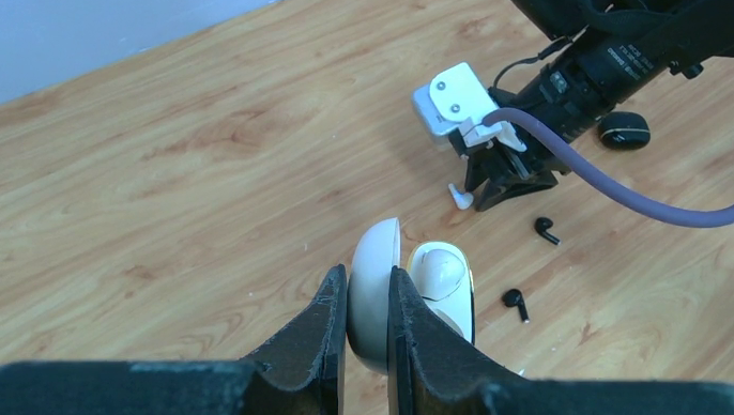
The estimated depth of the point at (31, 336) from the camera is 375 millimeters.
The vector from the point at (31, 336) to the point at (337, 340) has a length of 400 millimeters.
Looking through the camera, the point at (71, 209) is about 427 millimeters away.
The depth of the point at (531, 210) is 464 millimeters.
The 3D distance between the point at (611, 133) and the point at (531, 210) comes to 131 millimeters.
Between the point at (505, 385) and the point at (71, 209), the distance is 485 millimeters.
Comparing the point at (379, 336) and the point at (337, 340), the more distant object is the point at (379, 336).
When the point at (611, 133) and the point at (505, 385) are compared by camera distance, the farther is the point at (611, 133).
